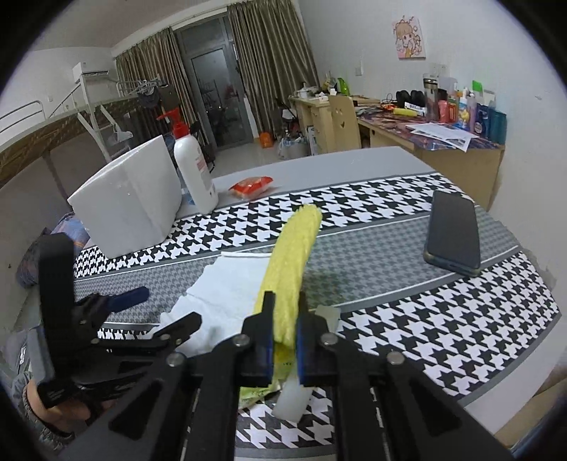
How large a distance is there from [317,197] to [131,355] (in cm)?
32.7

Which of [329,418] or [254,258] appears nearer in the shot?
[329,418]

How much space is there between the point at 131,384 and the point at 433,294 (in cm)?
26.6

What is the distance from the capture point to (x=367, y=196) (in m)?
0.32

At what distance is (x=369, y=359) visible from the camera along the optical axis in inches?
2.53

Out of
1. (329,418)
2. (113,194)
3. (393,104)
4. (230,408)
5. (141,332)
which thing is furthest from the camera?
(393,104)

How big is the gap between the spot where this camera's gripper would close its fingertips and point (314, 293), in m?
0.09

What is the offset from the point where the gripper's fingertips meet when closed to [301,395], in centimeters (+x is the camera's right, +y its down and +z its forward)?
(1.2, 7.8, 0.3)

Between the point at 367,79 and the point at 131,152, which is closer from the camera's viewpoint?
the point at 131,152

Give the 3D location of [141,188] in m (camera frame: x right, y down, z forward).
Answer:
(-0.227, -0.085, 0.284)

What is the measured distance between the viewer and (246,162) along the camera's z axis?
2829 mm

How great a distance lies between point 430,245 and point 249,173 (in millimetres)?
405

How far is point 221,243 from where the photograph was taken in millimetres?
307

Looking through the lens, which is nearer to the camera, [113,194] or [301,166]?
[113,194]

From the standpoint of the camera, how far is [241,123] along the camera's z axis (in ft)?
11.21

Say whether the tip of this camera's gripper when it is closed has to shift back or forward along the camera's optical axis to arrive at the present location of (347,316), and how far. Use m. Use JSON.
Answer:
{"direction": "forward", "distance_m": 0.056}

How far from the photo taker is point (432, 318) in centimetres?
15.9

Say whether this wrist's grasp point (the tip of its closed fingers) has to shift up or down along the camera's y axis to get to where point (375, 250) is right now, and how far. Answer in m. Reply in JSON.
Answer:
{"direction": "up", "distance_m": 0.026}

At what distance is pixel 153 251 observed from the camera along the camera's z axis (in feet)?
1.08

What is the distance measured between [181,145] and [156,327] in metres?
0.27

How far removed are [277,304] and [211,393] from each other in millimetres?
60

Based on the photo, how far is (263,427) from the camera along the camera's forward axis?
0.400 ft

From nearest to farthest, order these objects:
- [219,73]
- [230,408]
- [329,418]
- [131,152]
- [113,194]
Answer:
[230,408] < [329,418] < [113,194] < [131,152] < [219,73]

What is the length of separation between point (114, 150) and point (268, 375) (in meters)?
2.34

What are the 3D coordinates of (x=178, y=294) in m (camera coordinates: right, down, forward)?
(-0.132, 0.066, 0.245)

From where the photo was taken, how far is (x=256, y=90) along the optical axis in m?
2.91

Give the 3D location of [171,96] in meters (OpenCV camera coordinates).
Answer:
(-1.810, -2.339, 2.567)
